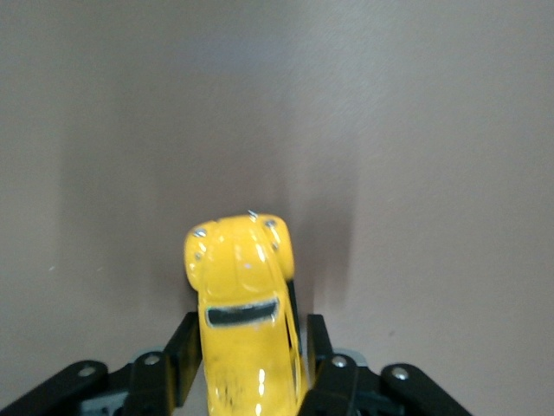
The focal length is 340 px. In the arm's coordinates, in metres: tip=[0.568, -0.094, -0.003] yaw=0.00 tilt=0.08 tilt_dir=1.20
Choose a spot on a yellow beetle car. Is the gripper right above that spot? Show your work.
Yellow beetle car: at (242, 303)
Where the gripper would land: (257, 331)
Error right in the picture ≈ -0.004 m
Error up in the picture ≈ 0.024 m
Picture right, in the arm's axes = (cos(yaw), sin(yaw)) = (cos(0.00), sin(0.00)) = (1.000, 0.000)
Picture up, in the arm's axes = (-sin(yaw), cos(yaw)) = (0.000, 1.000)
Move = error right × picture right + error up × picture up = -0.004 × (1.000, 0.000) + 0.024 × (0.000, 1.000) = (-0.004, 0.024) m
Target = tip + move = (0.568, -0.094) + (-0.004, 0.024) = (0.564, -0.070) m
Length of the move = √((-0.004)² + 0.024²) = 0.024 m
Lined up (within 0.02 m)? 0.024 ≥ 0.02, so no
